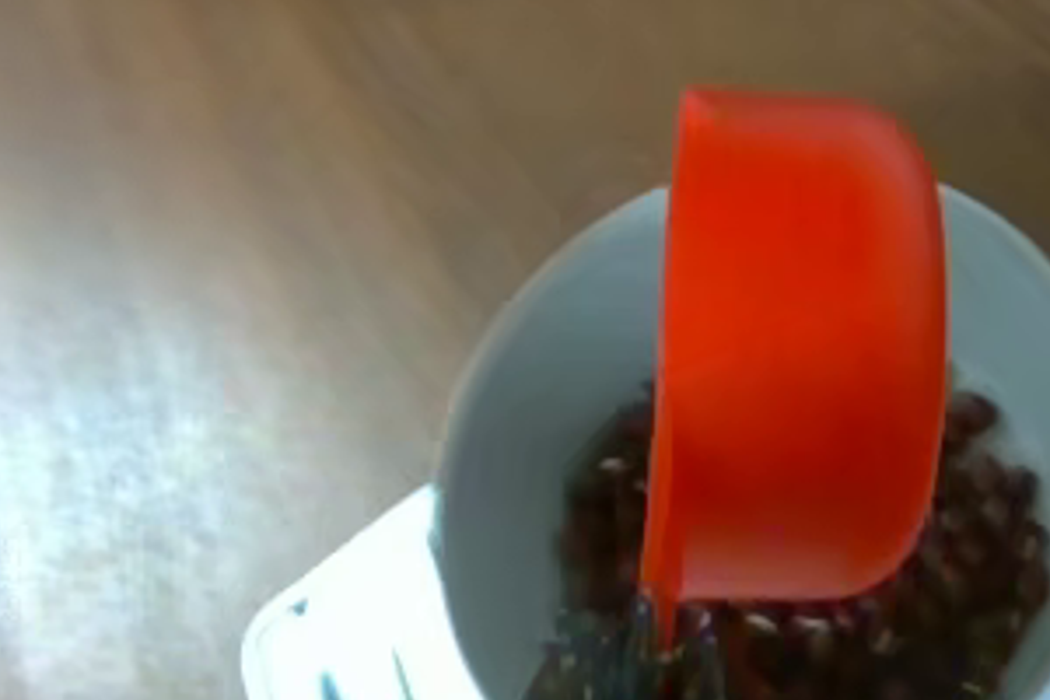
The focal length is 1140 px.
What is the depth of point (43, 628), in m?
0.34
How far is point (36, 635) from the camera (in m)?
0.34
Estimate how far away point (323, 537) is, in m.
0.32
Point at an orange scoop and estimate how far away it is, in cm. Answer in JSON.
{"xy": [799, 351], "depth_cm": 9.8}
